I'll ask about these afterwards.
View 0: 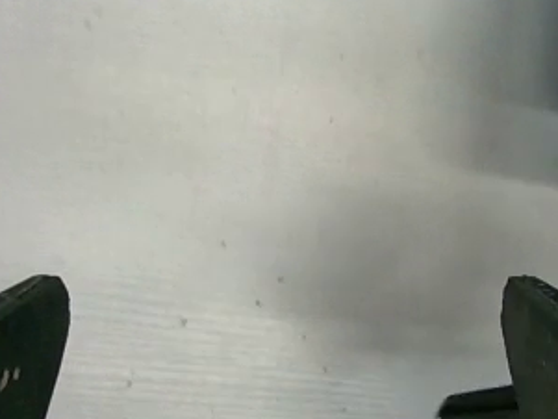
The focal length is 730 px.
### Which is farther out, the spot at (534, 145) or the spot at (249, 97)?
spot at (534, 145)

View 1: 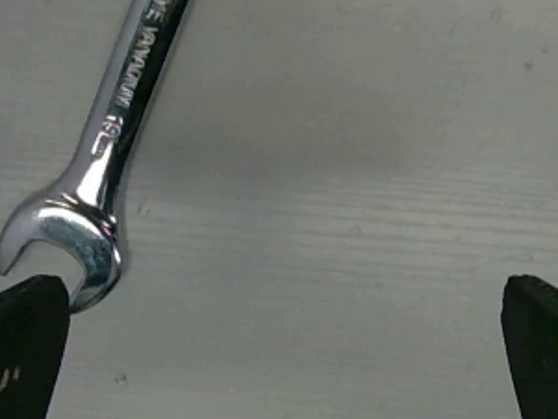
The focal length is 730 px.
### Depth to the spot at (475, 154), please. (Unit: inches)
8.7

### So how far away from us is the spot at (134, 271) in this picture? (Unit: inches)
9.1

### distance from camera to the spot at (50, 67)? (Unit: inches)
8.3

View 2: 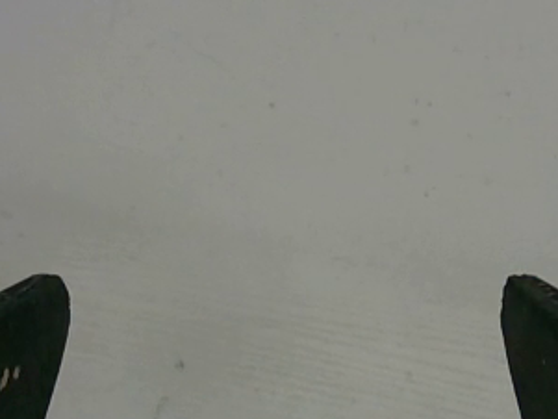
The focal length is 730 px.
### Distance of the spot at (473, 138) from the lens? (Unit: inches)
16.6

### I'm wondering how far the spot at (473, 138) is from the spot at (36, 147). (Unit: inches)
9.6

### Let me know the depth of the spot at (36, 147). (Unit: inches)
15.2

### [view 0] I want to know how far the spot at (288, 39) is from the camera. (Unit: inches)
13.0

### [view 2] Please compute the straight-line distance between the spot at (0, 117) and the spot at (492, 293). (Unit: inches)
11.0

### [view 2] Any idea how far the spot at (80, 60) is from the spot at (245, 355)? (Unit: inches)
7.3

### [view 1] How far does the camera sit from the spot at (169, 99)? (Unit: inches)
8.4

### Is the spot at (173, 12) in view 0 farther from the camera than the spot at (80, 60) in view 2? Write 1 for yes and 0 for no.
0

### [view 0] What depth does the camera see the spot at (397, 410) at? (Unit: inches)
14.4

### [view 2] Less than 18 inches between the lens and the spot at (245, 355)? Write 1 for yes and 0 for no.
1

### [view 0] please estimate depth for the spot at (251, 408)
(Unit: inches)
13.3

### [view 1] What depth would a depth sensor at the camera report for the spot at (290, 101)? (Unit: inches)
8.4

